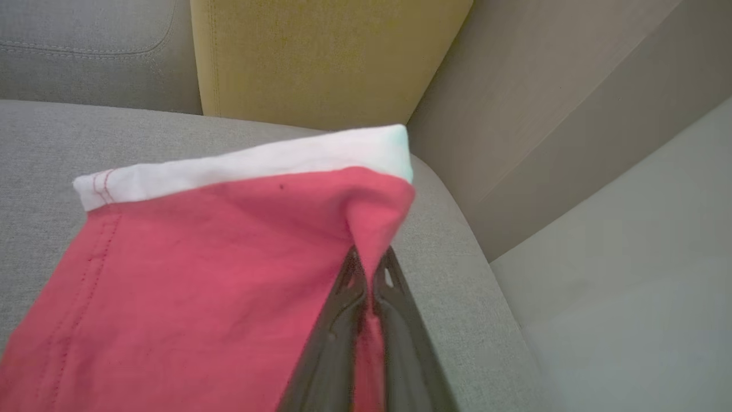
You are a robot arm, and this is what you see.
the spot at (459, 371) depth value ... 21.1 cm.
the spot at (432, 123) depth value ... 44.7 cm.
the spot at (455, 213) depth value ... 33.6 cm.
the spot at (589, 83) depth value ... 25.6 cm.
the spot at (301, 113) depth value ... 38.1 cm.
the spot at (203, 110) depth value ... 39.7 cm.
